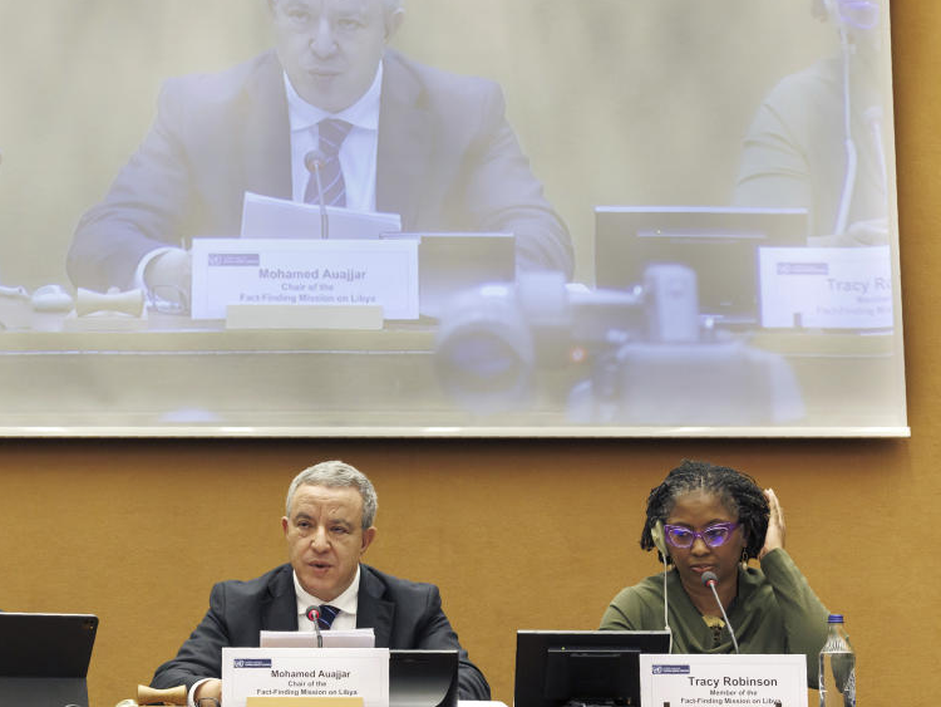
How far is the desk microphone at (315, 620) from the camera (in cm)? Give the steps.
Edge pixels: (314, 606), (317, 648)
Physical span across the view: about 9.6 cm
Span in pixels = sqrt((317 - 314)^2 + (648 - 606)^2) = 42 px
Focal length: about 2670 px
Depth = focal length * physical span / span in pixels = 2670 * 9.6 / 42 = 610.3 cm
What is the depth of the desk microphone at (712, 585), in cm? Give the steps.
Edge pixels: (704, 572), (739, 652)
Physical span across the view: about 20.5 cm
Span in pixels = sqrt((739 - 704)^2 + (652 - 572)^2) = 87 px
Depth = focal length * physical span / span in pixels = 2670 * 20.5 / 87 = 629.1 cm
